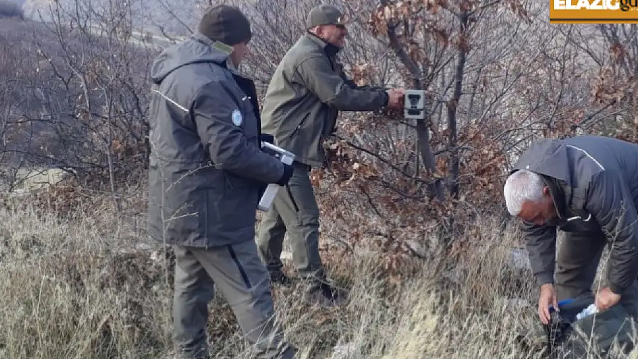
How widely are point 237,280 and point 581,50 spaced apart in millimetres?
6021

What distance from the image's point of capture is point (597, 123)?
15.0 feet

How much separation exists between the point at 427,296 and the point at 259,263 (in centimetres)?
127

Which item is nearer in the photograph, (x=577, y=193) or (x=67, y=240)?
(x=577, y=193)

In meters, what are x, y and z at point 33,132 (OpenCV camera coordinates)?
(-4.20, -0.69, 9.00)

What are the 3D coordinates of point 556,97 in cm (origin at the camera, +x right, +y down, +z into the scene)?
(192, -66, 483)

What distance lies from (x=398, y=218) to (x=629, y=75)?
2.31 metres

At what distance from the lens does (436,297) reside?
3794mm

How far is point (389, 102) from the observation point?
3715 mm

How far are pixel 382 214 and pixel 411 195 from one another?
30 cm

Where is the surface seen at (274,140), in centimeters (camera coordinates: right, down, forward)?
(-29, -26, 395)

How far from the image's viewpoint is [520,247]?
4609 mm

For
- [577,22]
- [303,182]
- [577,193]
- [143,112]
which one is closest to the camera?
[577,193]

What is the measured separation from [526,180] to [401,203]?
1630mm

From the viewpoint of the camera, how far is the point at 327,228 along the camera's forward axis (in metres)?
5.00

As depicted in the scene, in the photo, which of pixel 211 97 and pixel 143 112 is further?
pixel 143 112

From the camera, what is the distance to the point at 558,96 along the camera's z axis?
4453 mm

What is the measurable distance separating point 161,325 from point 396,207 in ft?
5.71

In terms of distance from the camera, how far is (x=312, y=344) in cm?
327

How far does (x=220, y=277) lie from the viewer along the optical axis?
2927 millimetres

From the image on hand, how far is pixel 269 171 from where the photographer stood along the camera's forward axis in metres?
2.89

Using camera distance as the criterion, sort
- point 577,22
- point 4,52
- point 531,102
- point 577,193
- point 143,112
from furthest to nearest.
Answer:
point 4,52
point 143,112
point 577,22
point 531,102
point 577,193

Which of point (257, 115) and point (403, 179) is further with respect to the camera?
point (403, 179)
